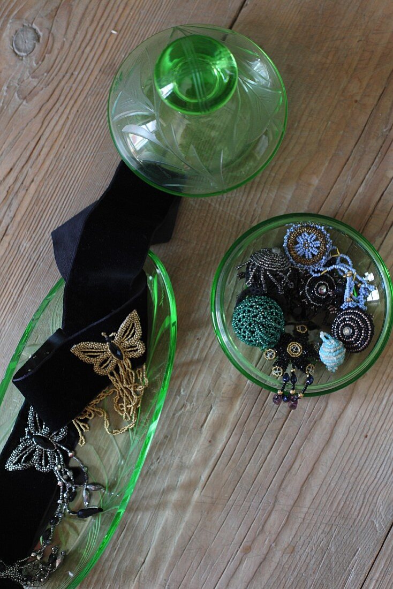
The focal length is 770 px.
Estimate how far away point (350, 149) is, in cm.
54.8
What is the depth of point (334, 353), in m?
0.514
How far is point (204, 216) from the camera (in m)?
0.559
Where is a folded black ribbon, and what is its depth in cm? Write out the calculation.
Location: (95, 289)
Opposite edges: (43, 418), (142, 181)
Apparent size = √((142 - 43)² + (418 - 181)²) = 257 px
Physical size ≈ 17.8 cm
Depth = focal length · physical size / apparent size = 770 · 17.8 / 257 = 53.3 cm
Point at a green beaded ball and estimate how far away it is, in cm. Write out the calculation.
Location: (258, 321)
Opposite edges: (240, 302), (277, 341)
Apparent size = √((277 - 240)² + (341 - 302)²) = 54 px
Physical size ≈ 3.6 cm
Depth = focal length · physical size / apparent size = 770 · 3.6 / 54 = 51.3 cm
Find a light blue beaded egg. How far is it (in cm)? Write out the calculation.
Location: (331, 352)
Opposite edges: (327, 333), (335, 371)
Apparent size = √((335 - 327)² + (371 - 333)²) = 39 px
Physical size ≈ 2.6 cm
Depth = focal length · physical size / apparent size = 770 · 2.6 / 39 = 51.3 cm
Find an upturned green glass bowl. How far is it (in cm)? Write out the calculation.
Location: (198, 110)
Opposite edges: (107, 118), (286, 102)
Apparent size = √((286 - 107)² + (118 - 102)²) = 180 px
Physical size ≈ 11.6 cm
Depth = focal length · physical size / apparent size = 770 · 11.6 / 180 = 49.6 cm
